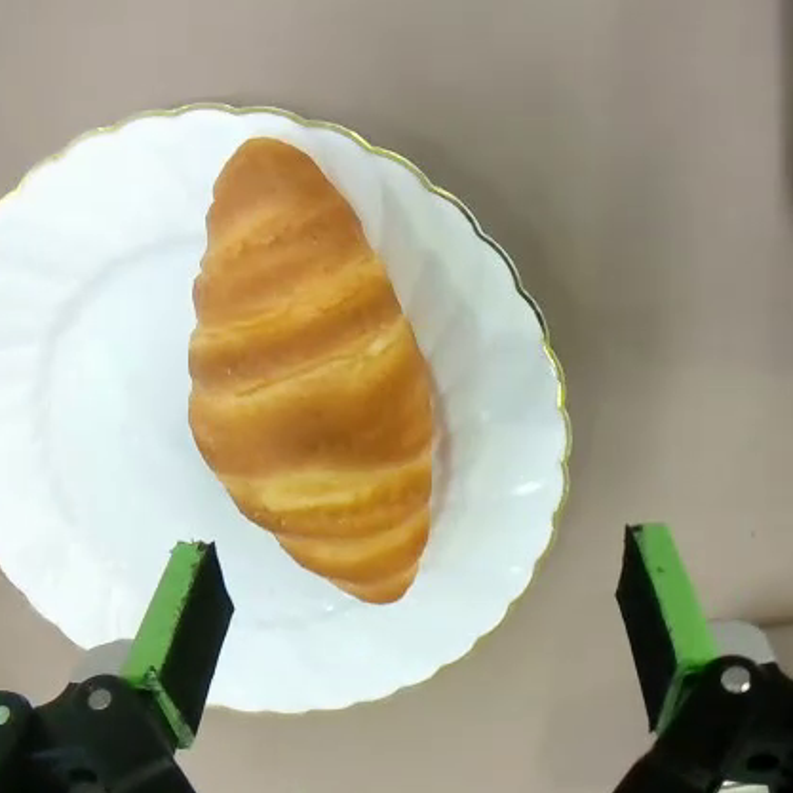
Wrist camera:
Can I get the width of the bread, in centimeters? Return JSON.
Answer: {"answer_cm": 6.7}
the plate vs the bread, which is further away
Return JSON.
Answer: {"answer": "plate"}
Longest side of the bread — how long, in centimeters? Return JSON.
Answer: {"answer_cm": 11.9}
